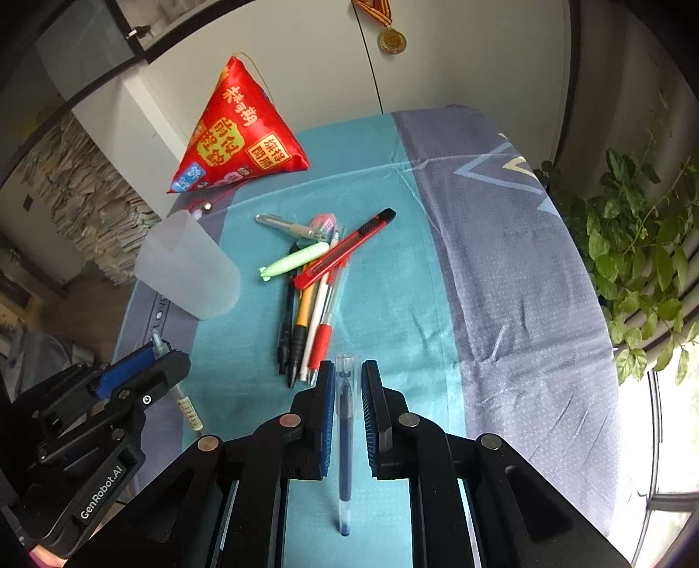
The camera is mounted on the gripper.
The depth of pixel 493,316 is 18.9 centimeters.
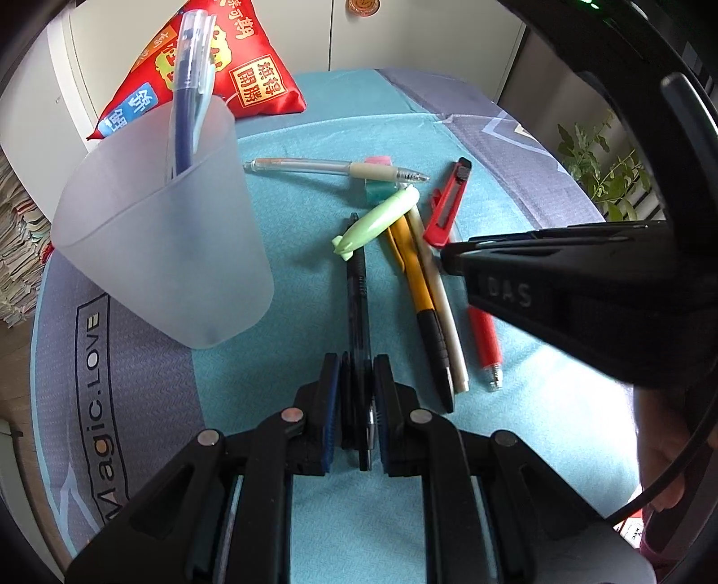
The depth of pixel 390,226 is 16.3 centimeters.
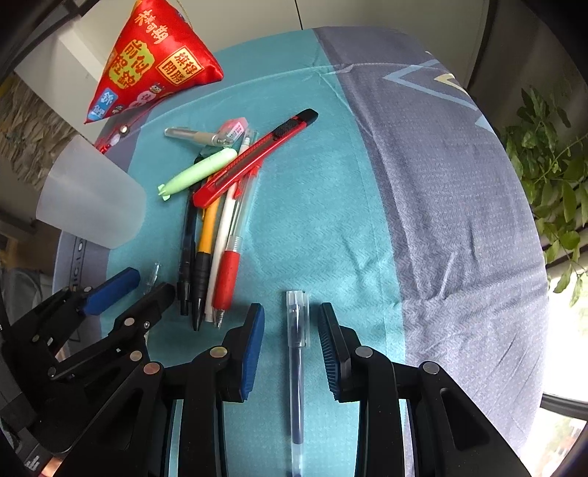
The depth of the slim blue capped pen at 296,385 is 11.4 centimeters.
